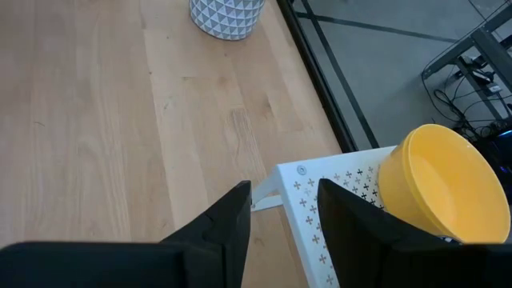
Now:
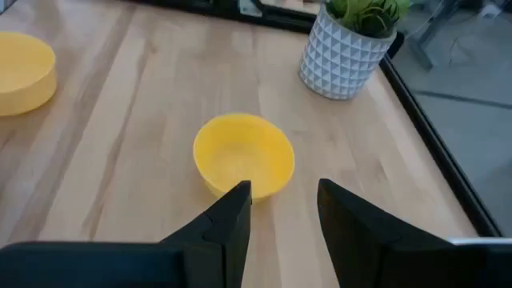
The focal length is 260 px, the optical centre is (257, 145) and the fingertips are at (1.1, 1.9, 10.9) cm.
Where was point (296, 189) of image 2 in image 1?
[185, 133]
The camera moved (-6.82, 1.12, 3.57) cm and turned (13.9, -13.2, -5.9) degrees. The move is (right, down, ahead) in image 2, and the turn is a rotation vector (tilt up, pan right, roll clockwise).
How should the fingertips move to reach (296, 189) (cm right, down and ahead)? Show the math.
Match in image 1: (185, 133)
Lens distortion: small
With the camera's turn undone = (185, 133) rotated by (-13.9, 13.2, 5.9) degrees = (245, 192)
Shift in x = 245 - 296 = -51 px
Pixels from centre = 245 - 257 = -12 px
Depth = (focal length * move right - pixels from centre * move ahead) / shift = (260 * (-6.82) - (-12) * 3.57) / (-51) = (-1773.2 - (-42.84)) / (-51) = -1730.36 / (-51) = 33.9 cm
Right of the camera = (x - centre x) * depth / focal length = (296 - 257) * 33.9 / 260 = 5.1 cm
Down from the camera = (y - centre y) * depth / focal length = (189 - 145) * 33.9 / 260 = 5.7 cm
From the fingertips = (right, down, depth) - fingertips = (5.1, 5.7, 33.9) - (1.1, 1.9, 10.9) = (4.0, 3.8, 23.0) cm
Between the fingers? no
